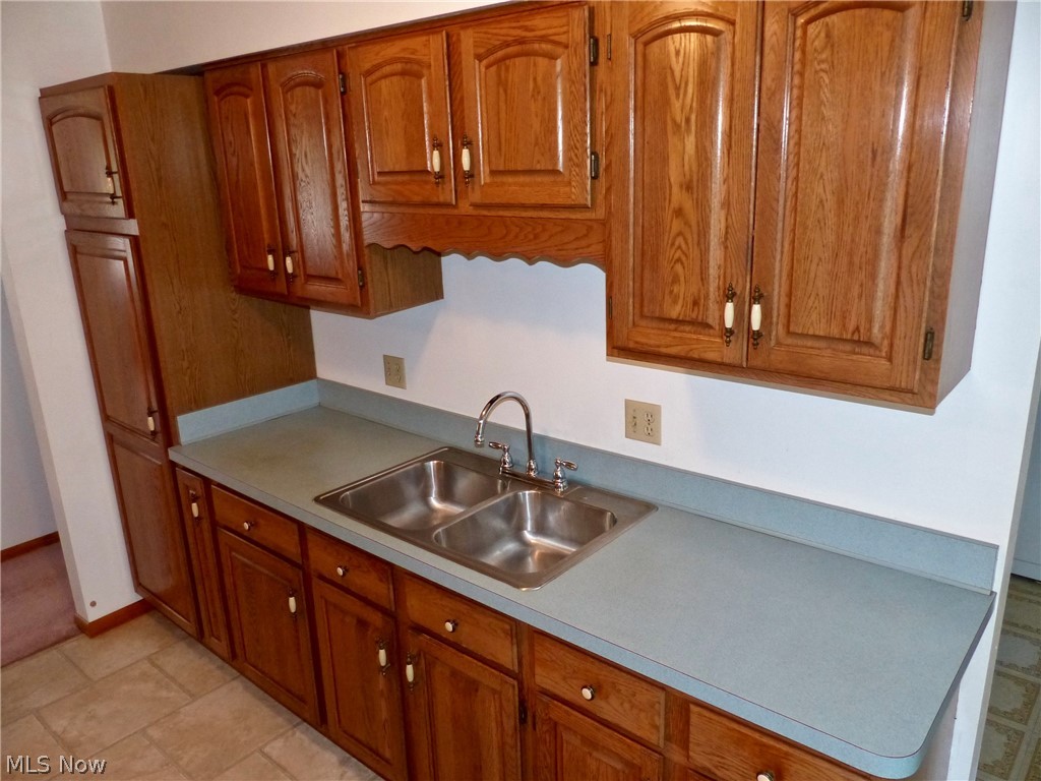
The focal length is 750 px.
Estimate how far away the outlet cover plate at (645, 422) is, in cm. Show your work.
Edge pixels: (642, 401), (642, 442)
Real size ≈ 11.4 cm
Size in the image = 442 − 401 = 41 px
Depth = focal length × real size / size in the image = 750 × 11.4 / 41 = 208.5 cm
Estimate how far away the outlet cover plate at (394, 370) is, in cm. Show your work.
Edge pixels: (393, 355), (396, 388)
Real size ≈ 11.9 cm
Size in the image = √((396 − 393)² + (388 − 355)²) = 33 px
Depth = focal length × real size / size in the image = 750 × 11.9 / 33 = 270.5 cm
